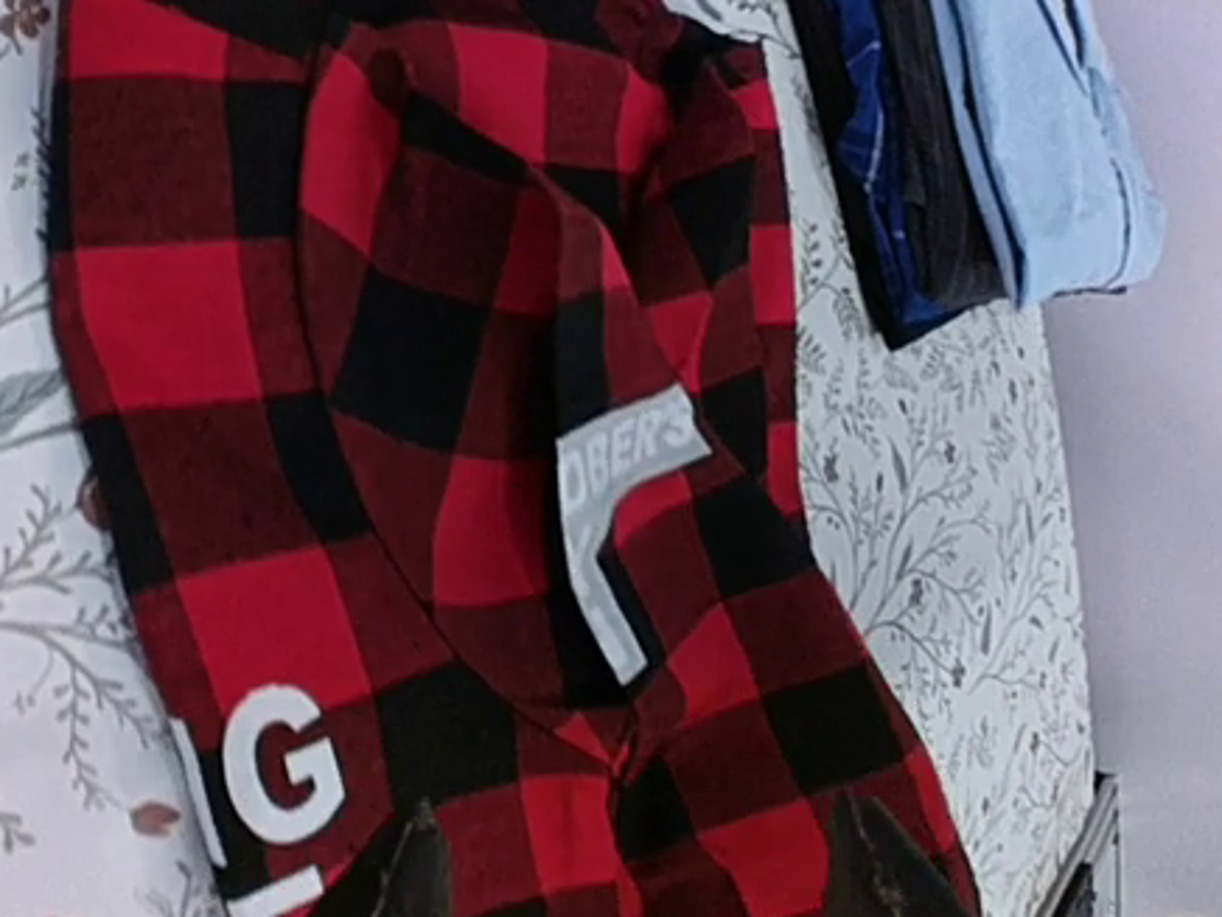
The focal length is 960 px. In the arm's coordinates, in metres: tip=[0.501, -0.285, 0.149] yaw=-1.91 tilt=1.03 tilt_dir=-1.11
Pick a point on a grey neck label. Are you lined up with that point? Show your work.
Grey neck label: pixel (648, 438)
Where the gripper would land if lowered vertically: (166, 688)
Offset right in the image ~ 0.126 m
Offset up in the image ~ 0.066 m
Image right, in the arm's axes = (cos(yaw), sin(yaw)) = (cos(-1.91), sin(-1.91)) = (-0.333, -0.943)
Image up, in the arm's axes = (-sin(yaw), cos(yaw)) = (0.943, -0.333)
Move = offset right * image right + offset up * image up = 0.126 * (-0.333, -0.943) + 0.066 * (0.943, -0.333) = (0.020, -0.141) m
New position = tip + move = (0.501, -0.285) + (0.020, -0.141) = (0.521, -0.426) m
Distance to move = sqrt(0.020**2 + (-0.141)**2) = 0.142 m
Lined up (within 0.02 m)? 0.142 >= 0.02, so no
